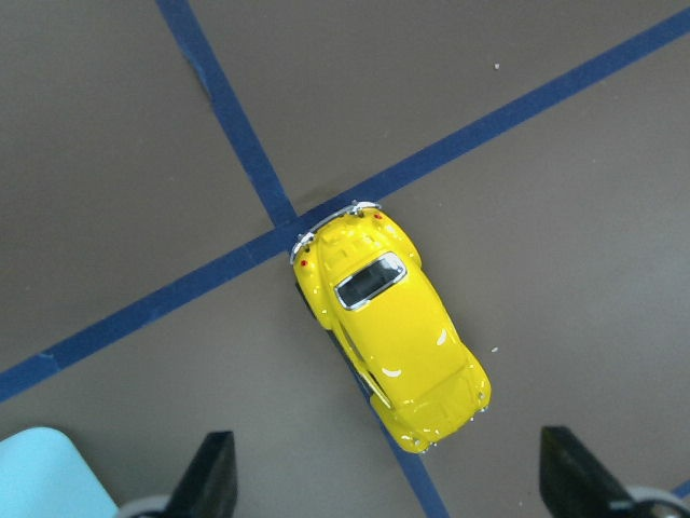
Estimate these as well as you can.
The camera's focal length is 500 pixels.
real distance the spot at (x=377, y=270) to the spot at (x=617, y=110) (cm): 13.4
depth at the spot at (x=633, y=53) (cm): 21.5
the spot at (x=377, y=270) depth (from camera) (cm): 17.8
nearer the camera, the spot at (x=418, y=330) or the spot at (x=591, y=400): spot at (x=418, y=330)
the spot at (x=617, y=110) camera range (cm): 21.9
range to the spot at (x=78, y=435) (cm): 19.6
the spot at (x=418, y=330) to the spot at (x=78, y=435) dist (cm): 13.9
the spot at (x=197, y=145) depth (cm): 18.4
